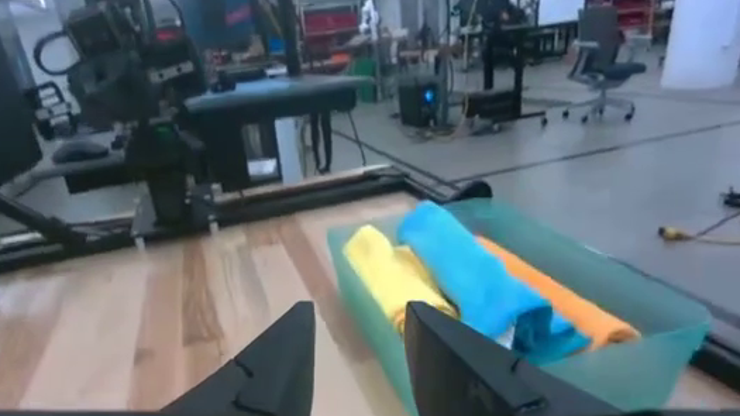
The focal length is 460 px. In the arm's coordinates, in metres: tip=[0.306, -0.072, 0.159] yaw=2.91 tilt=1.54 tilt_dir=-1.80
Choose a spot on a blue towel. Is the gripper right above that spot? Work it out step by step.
Blue towel: pixel (501, 306)
Where the gripper would land: below the picture
Gap right in the picture ≈ 0.102 m
Gap up in the picture ≈ 0.164 m
Picture right, in the arm's axes = (cos(yaw), sin(yaw)) = (cos(2.91), sin(2.91)) = (-0.973, 0.230)
Picture up, in the arm's axes = (-sin(yaw), cos(yaw)) = (-0.230, -0.973)
Move = gap right × picture right + gap up × picture up = 0.102 × (-0.973, 0.230) + 0.164 × (-0.230, -0.973) = (-0.137, -0.136) m
New position = tip + move = (0.306, -0.072) + (-0.137, -0.136) = (0.169, -0.208) m
Distance to move = √((-0.137)² + (-0.136)²) = 0.193 m
Lined up (within 0.02 m)? 0.193 ≥ 0.02, so no
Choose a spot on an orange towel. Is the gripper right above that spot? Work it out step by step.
Orange towel: pixel (611, 330)
Where the gripper would land: below the picture
Gap right in the picture ≈ 0.177 m
Gap up in the picture ≈ 0.162 m
Picture right, in the arm's axes = (cos(yaw), sin(yaw)) = (cos(2.91), sin(2.91)) = (-0.973, 0.230)
Picture up, in the arm's axes = (-sin(yaw), cos(yaw)) = (-0.230, -0.973)
Move = gap right × picture right + gap up × picture up = 0.177 × (-0.973, 0.230) + 0.162 × (-0.230, -0.973) = (-0.209, -0.117) m
New position = tip + move = (0.306, -0.072) + (-0.209, -0.117) = (0.097, -0.189) m
Distance to move = √((-0.209)² + (-0.117)²) = 0.240 m
Lined up (within 0.02 m)? 0.240 ≥ 0.02, so no
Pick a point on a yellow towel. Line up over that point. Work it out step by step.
Yellow towel: pixel (391, 271)
Where the gripper would land: below the picture
Gap right in the picture ≈ 0.039 m
Gap up in the picture ≈ 0.224 m
Picture right, in the arm's axes = (cos(yaw), sin(yaw)) = (cos(2.91), sin(2.91)) = (-0.973, 0.230)
Picture up, in the arm's axes = (-sin(yaw), cos(yaw)) = (-0.230, -0.973)
Move = gap right × picture right + gap up × picture up = 0.039 × (-0.973, 0.230) + 0.224 × (-0.230, -0.973) = (-0.089, -0.209) m
New position = tip + move = (0.306, -0.072) + (-0.089, -0.209) = (0.217, -0.281) m
Distance to move = √((-0.089)² + (-0.209)²) = 0.227 m
Lined up before moving (within 0.02 m)? 0.227 ≥ 0.02, so no
